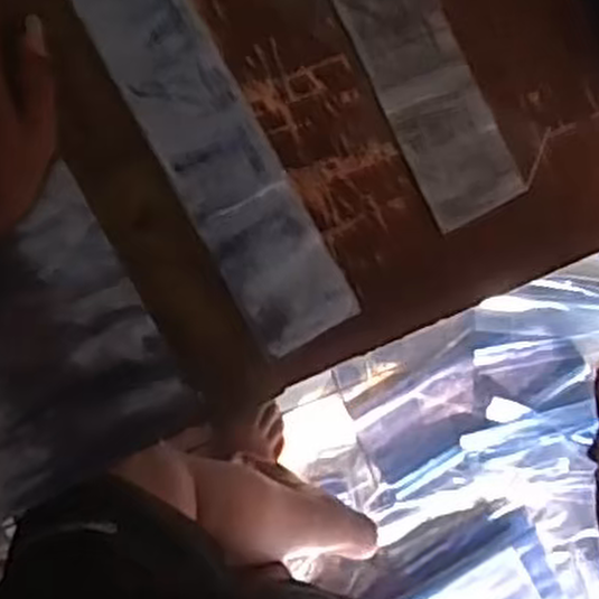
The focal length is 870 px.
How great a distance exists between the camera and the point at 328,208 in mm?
541

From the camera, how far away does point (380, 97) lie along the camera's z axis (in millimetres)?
540

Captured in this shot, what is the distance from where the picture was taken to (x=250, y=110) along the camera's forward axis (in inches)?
20.75

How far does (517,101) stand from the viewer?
0.571 meters

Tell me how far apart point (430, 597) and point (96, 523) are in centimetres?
87.4

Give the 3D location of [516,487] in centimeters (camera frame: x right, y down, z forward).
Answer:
(35.3, 30.2, 147.9)

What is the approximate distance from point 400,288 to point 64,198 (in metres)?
0.215

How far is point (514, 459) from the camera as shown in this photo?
58.65 inches

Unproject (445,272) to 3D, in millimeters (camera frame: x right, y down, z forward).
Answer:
(92, -18, 560)

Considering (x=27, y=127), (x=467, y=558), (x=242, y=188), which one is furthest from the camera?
(x=467, y=558)

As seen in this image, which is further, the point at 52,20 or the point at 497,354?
the point at 497,354

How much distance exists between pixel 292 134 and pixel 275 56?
5.0cm

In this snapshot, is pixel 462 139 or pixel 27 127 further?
pixel 462 139

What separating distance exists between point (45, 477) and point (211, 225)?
0.192 m

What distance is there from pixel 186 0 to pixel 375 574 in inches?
44.75

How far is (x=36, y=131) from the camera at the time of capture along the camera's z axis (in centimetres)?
48.1

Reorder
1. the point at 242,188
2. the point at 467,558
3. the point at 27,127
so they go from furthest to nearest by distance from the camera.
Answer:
1. the point at 467,558
2. the point at 242,188
3. the point at 27,127

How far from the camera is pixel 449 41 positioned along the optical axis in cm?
54.0

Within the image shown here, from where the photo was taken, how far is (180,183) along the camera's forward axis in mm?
522

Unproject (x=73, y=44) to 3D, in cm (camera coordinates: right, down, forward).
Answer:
(-13.4, -15.1, 49.8)

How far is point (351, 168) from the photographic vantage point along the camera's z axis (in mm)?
542

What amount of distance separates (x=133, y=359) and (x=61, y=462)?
8.8cm

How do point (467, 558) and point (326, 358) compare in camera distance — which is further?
point (467, 558)
